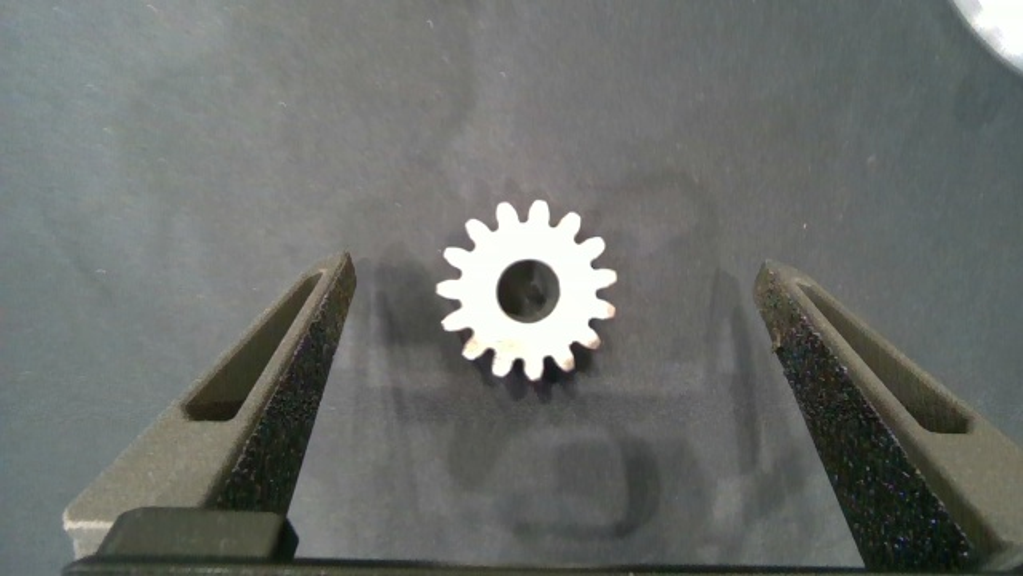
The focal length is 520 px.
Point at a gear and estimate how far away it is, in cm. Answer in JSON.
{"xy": [528, 287], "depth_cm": 14.4}
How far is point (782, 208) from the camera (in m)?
0.150
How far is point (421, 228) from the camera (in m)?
0.142
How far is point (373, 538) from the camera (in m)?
0.145
